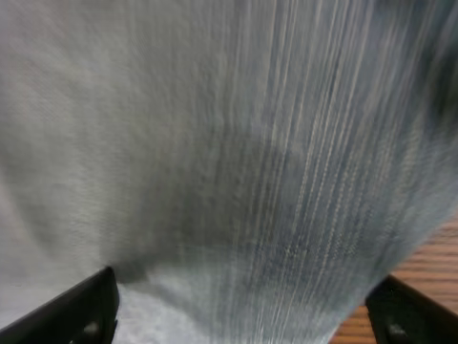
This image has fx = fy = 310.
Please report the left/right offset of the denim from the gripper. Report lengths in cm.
0.5 to the left
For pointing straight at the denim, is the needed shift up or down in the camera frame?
up
